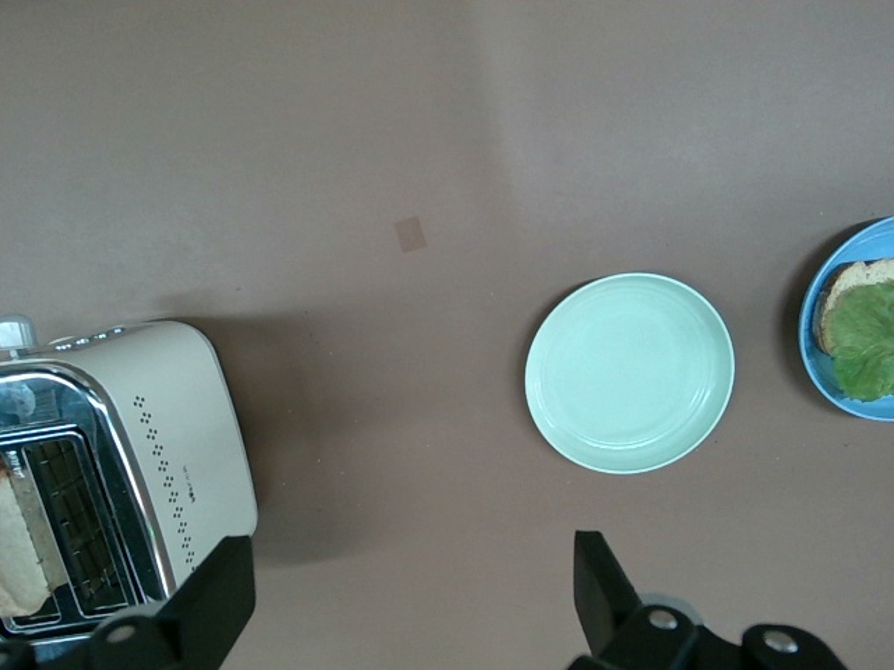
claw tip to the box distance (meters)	Can't see any box
